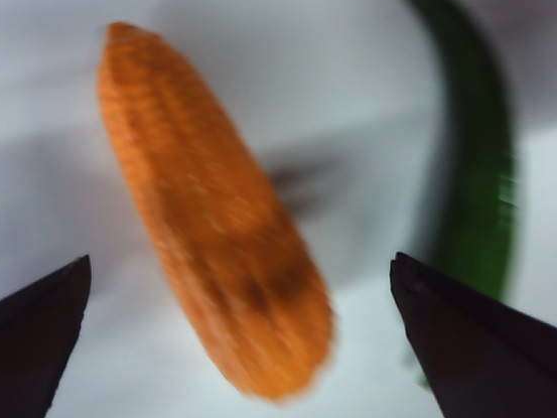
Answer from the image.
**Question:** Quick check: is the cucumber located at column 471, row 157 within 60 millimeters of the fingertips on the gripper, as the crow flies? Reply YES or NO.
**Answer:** NO

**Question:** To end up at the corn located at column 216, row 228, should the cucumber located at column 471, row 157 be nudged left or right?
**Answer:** left

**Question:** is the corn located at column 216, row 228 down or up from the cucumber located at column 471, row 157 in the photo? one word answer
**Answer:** down

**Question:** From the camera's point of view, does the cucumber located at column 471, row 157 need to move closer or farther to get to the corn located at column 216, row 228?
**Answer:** closer

